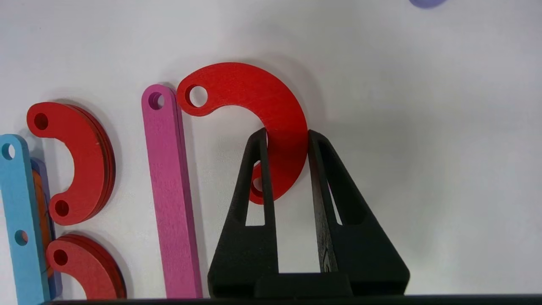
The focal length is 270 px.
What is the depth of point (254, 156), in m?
0.11
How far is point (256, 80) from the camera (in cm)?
12.1
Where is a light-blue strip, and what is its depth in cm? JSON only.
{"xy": [19, 220], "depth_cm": 15.7}
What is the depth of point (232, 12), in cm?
13.6
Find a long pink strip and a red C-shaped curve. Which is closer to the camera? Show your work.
Long pink strip: at (169, 190), depth ≈ 14.2 cm
Red C-shaped curve: at (262, 90), depth ≈ 12.0 cm
Comparison: 12.0 < 14.2
Closer: red C-shaped curve
